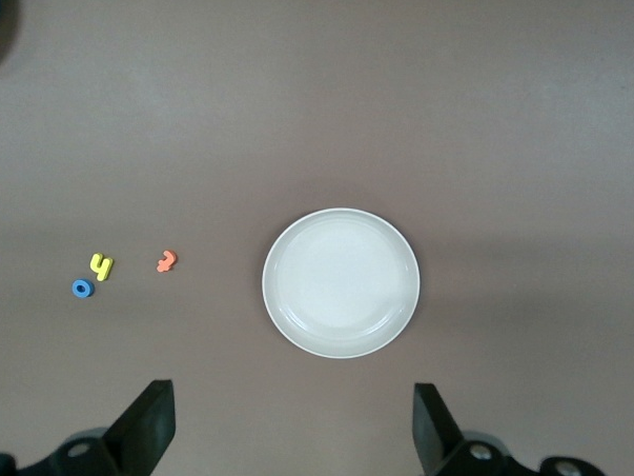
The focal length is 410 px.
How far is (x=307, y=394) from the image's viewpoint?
572 millimetres

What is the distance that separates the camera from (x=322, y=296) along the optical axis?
1.761 feet

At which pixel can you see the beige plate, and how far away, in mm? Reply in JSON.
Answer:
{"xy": [341, 282], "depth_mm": 532}

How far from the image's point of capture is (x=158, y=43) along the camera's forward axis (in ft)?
1.608

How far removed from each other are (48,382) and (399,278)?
0.525 metres

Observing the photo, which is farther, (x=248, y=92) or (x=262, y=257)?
(x=262, y=257)

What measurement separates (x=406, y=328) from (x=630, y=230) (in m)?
0.309

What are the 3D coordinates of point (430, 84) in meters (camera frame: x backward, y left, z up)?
(-0.483, -0.135, 0.182)

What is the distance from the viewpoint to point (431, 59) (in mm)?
477

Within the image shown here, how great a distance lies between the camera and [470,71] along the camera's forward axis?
1.567ft

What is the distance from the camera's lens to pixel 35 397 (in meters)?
0.597

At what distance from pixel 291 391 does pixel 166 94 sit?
42.5 cm

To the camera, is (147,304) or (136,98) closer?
(136,98)

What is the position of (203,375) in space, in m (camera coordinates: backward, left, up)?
(-0.575, 0.161, -0.195)

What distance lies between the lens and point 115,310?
562 mm

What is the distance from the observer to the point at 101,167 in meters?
0.523

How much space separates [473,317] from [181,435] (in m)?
0.454
